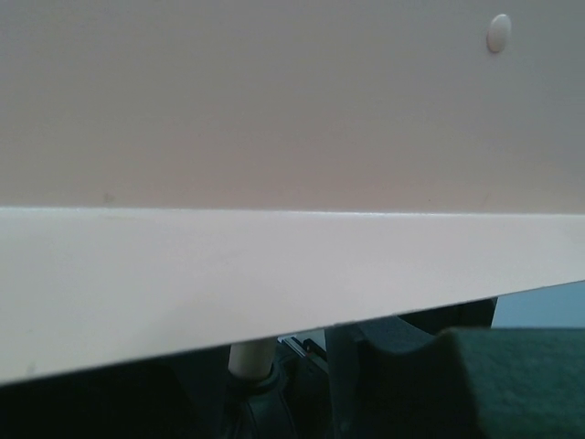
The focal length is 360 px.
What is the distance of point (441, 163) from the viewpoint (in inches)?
3.74

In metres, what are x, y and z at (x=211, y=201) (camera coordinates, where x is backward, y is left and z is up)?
(-0.073, 0.017, 0.005)

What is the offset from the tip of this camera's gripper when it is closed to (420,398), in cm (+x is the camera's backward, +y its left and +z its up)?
(10.2, -2.3, -0.4)

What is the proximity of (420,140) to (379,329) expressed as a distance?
4.8cm

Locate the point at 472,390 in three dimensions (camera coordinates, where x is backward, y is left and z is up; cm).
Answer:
(-3.4, -1.7, -1.6)

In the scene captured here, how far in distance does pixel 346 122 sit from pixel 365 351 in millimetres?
50

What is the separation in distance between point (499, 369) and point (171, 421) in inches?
2.65

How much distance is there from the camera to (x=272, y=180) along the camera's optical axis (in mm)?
79

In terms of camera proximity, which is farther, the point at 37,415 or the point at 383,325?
the point at 383,325

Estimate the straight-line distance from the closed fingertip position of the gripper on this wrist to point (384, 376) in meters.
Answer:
0.098

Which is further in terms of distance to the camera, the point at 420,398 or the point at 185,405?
the point at 185,405

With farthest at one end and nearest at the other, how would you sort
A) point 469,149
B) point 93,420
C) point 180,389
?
1. point 469,149
2. point 180,389
3. point 93,420

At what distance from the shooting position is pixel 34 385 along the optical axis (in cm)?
4.0

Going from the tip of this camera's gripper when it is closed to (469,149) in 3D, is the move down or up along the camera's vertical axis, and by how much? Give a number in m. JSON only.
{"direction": "up", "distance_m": 0.040}

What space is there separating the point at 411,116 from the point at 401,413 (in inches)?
2.67

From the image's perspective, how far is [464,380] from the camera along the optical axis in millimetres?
35

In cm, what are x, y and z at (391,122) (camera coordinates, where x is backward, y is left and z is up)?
(-8.7, -2.3, 2.5)

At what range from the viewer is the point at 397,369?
47 mm

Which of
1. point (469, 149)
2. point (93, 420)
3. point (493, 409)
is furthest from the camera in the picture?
point (469, 149)

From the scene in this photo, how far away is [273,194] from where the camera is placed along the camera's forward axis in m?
0.078

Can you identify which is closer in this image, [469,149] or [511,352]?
[511,352]

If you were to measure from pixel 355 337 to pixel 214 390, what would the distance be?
58mm

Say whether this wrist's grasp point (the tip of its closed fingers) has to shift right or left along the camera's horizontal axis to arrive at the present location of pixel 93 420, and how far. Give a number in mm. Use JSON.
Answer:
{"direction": "left", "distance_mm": 23}

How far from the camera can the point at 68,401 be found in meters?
0.046

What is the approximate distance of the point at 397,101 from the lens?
0.088m

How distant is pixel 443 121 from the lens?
0.312 ft
